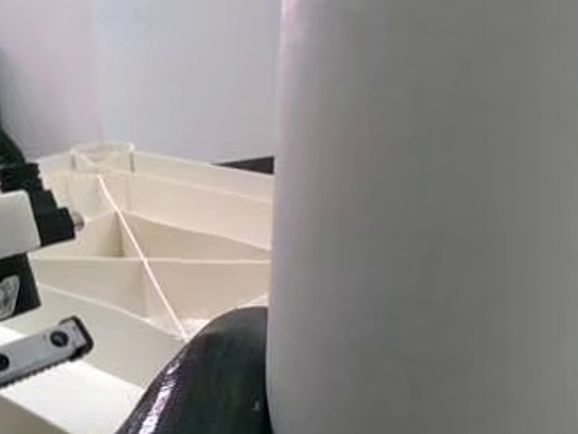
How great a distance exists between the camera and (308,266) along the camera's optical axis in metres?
0.061

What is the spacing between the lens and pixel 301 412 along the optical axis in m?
0.064

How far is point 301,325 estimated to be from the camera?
0.063 m

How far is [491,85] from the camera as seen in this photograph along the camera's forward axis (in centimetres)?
5.3

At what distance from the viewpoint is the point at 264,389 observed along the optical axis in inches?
2.76

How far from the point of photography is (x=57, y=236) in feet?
0.617

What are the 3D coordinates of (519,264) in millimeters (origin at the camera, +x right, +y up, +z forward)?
(18, -4, 54)

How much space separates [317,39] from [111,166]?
551 mm

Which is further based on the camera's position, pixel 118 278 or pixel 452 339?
pixel 118 278

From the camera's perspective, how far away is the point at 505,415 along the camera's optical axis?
5.7 centimetres

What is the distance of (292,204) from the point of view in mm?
63

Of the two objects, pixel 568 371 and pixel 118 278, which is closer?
pixel 568 371

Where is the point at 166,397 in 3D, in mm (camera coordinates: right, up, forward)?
(-11, -17, 66)

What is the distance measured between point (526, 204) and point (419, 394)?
0.018m

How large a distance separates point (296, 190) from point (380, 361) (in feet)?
0.054

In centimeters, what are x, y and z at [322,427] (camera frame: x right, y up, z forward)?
(0.3, -1.9, 6.2)

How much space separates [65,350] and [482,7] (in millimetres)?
208

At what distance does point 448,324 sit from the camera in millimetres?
56
